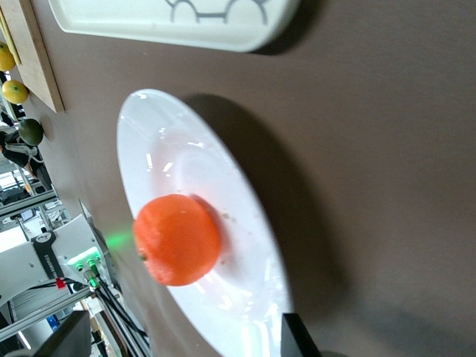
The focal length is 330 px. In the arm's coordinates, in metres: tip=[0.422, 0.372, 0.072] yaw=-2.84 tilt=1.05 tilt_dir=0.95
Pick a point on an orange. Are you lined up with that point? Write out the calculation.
Orange: pixel (177, 240)
Going straight down, the gripper lands at: (291, 253)
Offset right in the image ~ -0.072 m
Offset up in the image ~ -0.022 m, after correcting for the viewing angle (in raw pixels, the point is above the landing spot)
Image right, in the arm's axes = (cos(yaw), sin(yaw)) = (cos(-2.84), sin(-2.84)) = (-0.955, -0.297)
Image up, in the arm's axes = (-sin(yaw), cos(yaw)) = (0.297, -0.955)
Move = offset right * image right + offset up * image up = -0.072 * (-0.955, -0.297) + (-0.022) * (0.297, -0.955) = (0.062, 0.042) m
Goal = tip + move = (0.422, 0.372) + (0.062, 0.042) = (0.484, 0.414) m
Length of the move = sqrt(0.062**2 + 0.042**2) = 0.075 m
Lined up (within 0.02 m)? 0.075 >= 0.02, so no
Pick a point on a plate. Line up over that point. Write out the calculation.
Plate: pixel (232, 322)
Going straight down, the gripper lands at: (291, 253)
Offset right in the image ~ -0.026 m
Offset up in the image ~ -0.089 m
Image right, in the arm's axes = (cos(yaw), sin(yaw)) = (cos(-2.84), sin(-2.84)) = (-0.955, -0.297)
Image up, in the arm's axes = (-sin(yaw), cos(yaw)) = (0.297, -0.955)
Move = offset right * image right + offset up * image up = -0.026 * (-0.955, -0.297) + (-0.089) * (0.297, -0.955) = (-0.002, 0.093) m
Goal = tip + move = (0.422, 0.372) + (-0.002, 0.093) = (0.420, 0.465) m
Length of the move = sqrt((-0.002)**2 + 0.093**2) = 0.093 m
Lined up before the move (within 0.02 m)? 0.093 >= 0.02, so no
